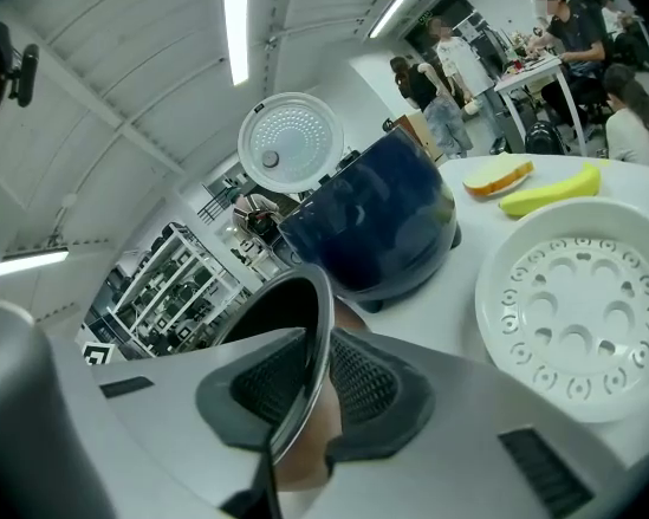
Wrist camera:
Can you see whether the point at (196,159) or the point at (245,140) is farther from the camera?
the point at (196,159)
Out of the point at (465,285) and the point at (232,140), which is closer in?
the point at (465,285)
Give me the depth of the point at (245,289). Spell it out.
two hundred ninety-eight centimetres
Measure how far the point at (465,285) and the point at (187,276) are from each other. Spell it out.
three hundred twenty-five centimetres
